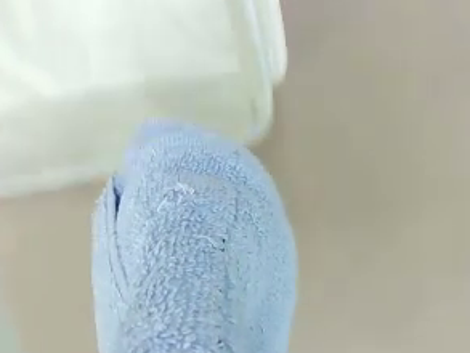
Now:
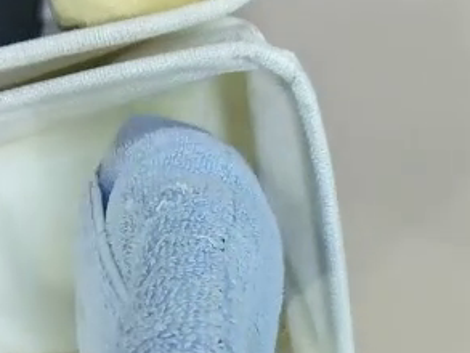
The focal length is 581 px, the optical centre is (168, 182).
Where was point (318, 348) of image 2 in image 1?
[243, 24]
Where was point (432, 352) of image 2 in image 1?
[424, 130]
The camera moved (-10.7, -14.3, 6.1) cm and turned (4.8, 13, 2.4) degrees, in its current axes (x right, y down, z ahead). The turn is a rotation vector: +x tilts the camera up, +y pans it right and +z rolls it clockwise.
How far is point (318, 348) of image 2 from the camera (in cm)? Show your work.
Match in image 1: (243, 24)
Lens distortion: too large to triangulate
Depth ≈ 26.7 cm
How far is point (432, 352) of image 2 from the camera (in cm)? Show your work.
Match in image 1: (424, 130)
Lens distortion: too large to triangulate
Depth ≈ 41.3 cm
